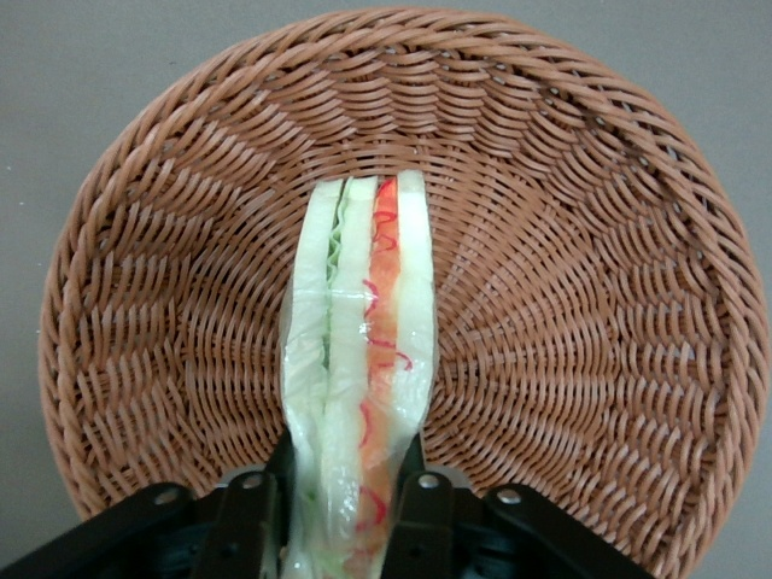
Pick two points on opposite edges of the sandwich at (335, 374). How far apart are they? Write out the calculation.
Actual span ≈ 4.6 cm
Edge pixels: (281, 375), (433, 374)
Apparent span = sqrt((433 - 281)^2 + (375 - 374)^2) = 152 px
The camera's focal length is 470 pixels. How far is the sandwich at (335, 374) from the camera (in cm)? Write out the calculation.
Depth = focal length * actual span / apparent span = 470 * 4.6 / 152 = 14.2 cm
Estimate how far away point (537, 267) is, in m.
0.22
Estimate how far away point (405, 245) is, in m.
0.16
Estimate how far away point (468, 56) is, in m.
0.17
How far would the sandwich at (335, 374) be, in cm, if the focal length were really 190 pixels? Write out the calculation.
Depth = focal length * actual span / apparent span = 190 * 4.6 / 152 = 5.7 cm
